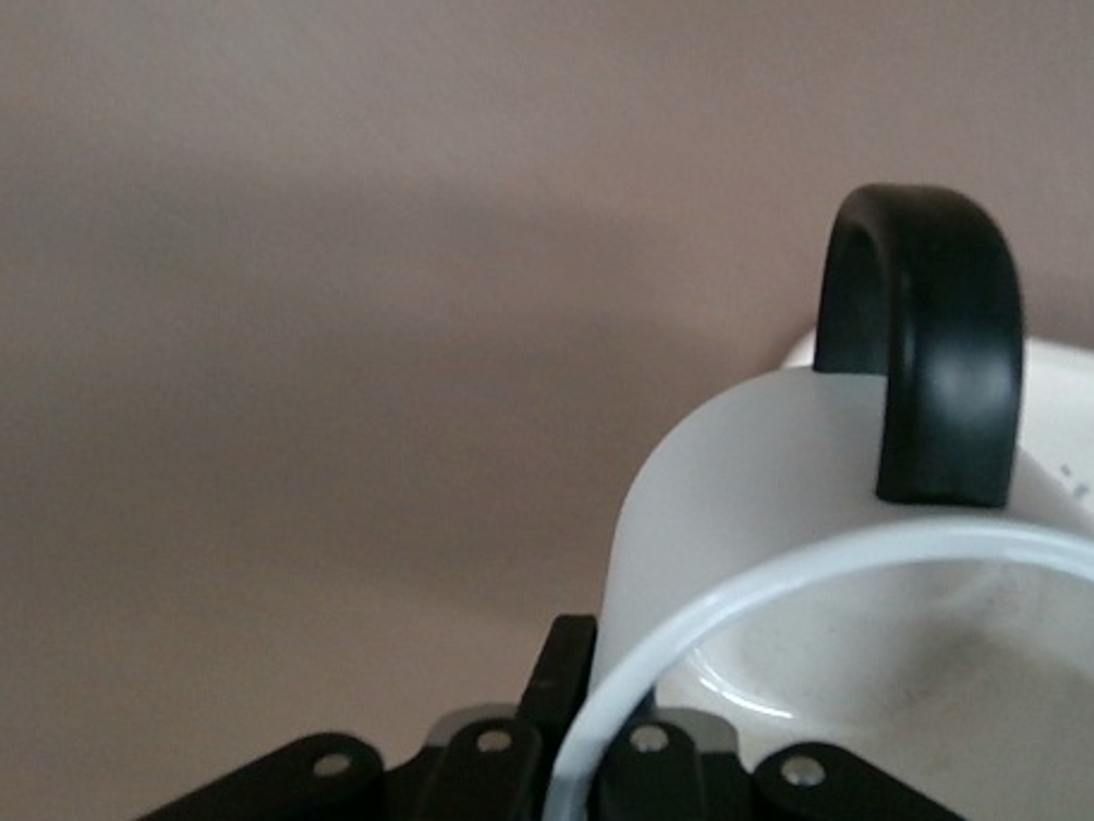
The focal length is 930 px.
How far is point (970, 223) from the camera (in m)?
0.116
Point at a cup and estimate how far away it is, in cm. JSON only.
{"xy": [906, 599], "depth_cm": 18.5}
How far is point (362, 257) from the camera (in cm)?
30.6
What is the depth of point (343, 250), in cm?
30.6
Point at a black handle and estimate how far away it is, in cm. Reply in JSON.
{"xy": [922, 293], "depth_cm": 11.1}
